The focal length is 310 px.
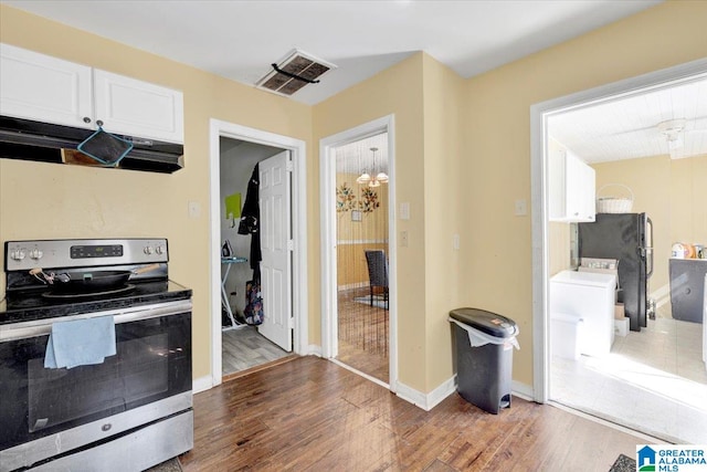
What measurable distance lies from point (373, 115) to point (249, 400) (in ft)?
7.77

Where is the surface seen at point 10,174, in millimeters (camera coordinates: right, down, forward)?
(-1915, -345, 1756)

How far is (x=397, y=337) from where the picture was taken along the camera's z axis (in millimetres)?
2398

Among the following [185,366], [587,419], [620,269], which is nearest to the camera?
[185,366]

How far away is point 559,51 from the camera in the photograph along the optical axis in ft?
6.91

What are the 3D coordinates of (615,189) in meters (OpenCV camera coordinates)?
(2.68, -0.47, 3.22)

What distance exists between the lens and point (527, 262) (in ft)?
7.46

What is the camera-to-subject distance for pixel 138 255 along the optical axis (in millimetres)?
2115

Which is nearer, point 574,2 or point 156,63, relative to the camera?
point 574,2

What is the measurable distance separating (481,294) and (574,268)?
6.00ft

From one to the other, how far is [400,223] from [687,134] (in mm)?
2333

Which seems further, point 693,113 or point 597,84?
point 693,113

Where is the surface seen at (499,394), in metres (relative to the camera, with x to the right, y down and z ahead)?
(0.97, 1.05, 2.09)

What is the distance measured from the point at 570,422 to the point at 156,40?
3634mm

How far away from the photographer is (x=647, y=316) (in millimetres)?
2812

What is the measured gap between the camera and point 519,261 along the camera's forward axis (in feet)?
7.61

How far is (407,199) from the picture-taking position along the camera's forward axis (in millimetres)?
2322

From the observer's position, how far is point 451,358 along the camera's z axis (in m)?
2.43

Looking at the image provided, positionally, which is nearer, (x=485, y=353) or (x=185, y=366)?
(x=185, y=366)

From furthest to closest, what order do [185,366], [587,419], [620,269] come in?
[620,269], [587,419], [185,366]

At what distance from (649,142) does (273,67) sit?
335cm

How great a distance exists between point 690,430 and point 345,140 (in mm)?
3019

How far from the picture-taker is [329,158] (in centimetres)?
301
